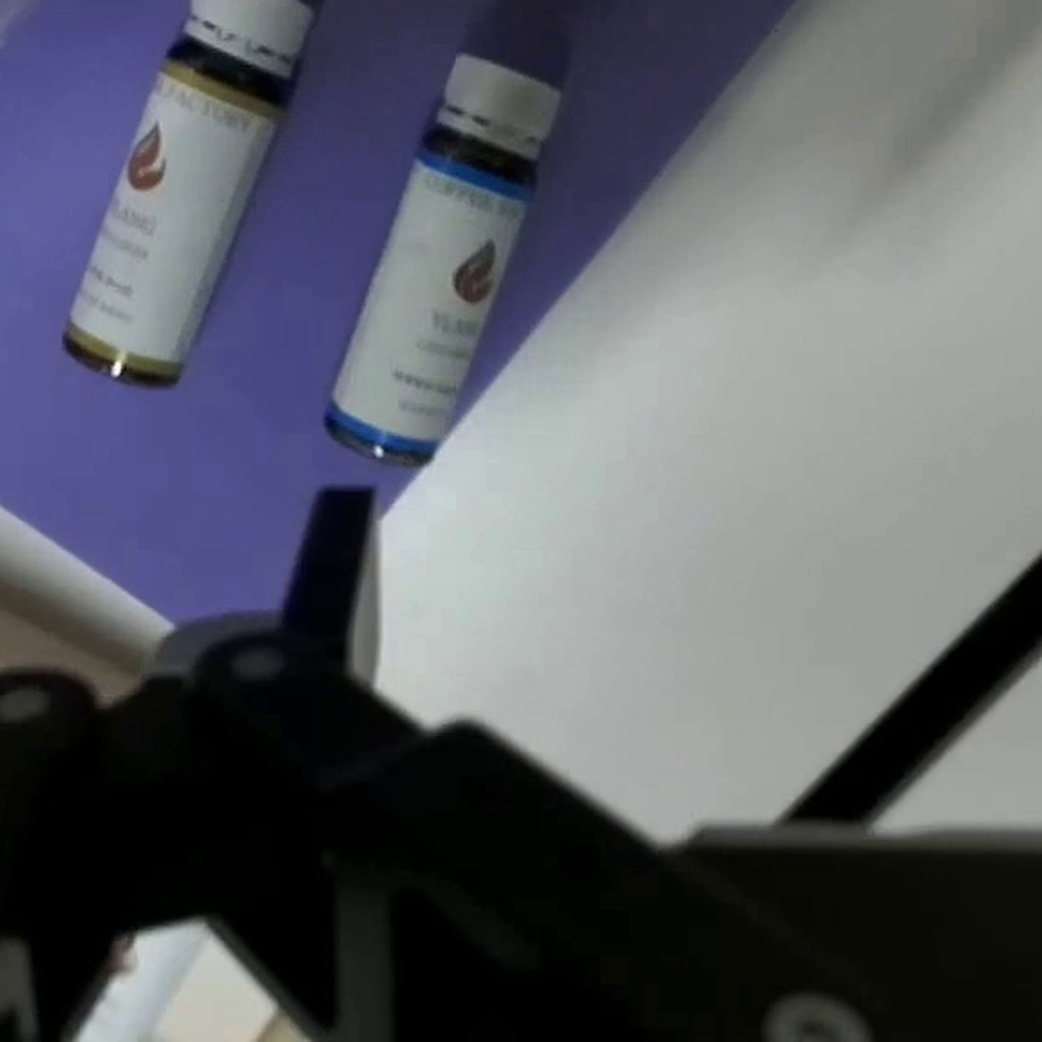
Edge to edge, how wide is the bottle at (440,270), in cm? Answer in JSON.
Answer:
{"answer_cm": 2.2}
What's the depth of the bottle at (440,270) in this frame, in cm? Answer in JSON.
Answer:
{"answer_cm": 24.8}
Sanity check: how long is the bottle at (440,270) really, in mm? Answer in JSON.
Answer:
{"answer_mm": 77}
